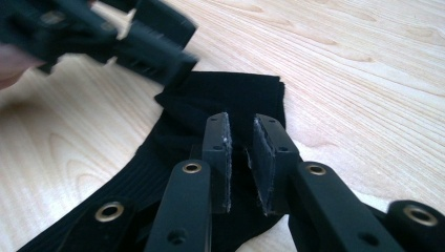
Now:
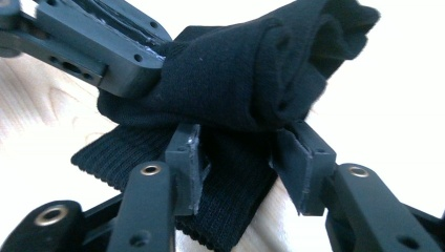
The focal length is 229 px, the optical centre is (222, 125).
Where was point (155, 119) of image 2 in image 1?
moved
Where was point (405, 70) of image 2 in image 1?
[350, 120]
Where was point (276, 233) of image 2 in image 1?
out of view
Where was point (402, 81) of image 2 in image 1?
[346, 129]
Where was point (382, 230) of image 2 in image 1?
on the gripper
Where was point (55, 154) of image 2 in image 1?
[50, 193]
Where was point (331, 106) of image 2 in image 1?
hidden
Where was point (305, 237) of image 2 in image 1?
out of view
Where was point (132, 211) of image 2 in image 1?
on the gripper
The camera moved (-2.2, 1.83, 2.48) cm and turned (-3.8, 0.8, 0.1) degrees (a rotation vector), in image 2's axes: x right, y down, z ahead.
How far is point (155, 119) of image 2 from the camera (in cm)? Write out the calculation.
Same point in image 1: it moved, so can't triangulate
Depth by eye ≈ 9.2 cm
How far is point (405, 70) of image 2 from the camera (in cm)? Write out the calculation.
Same point in image 1: (350, 120)
Lens distortion: small
With the camera's turn undone = (350, 120) rotated by (3.8, -0.8, -0.1) degrees = (346, 105)
Shift in x = 346 - 405 = -59 px
Pixels from centre = 346 - 222 = 124 px
Depth = (focal length × move right - pixels from centre × move ahead) / shift = (229 × (-2.2) - 124 × 2.48) / (-59) = (-503.8 - 307.52) / (-59) = -811.32 / (-59) = 13.8 cm
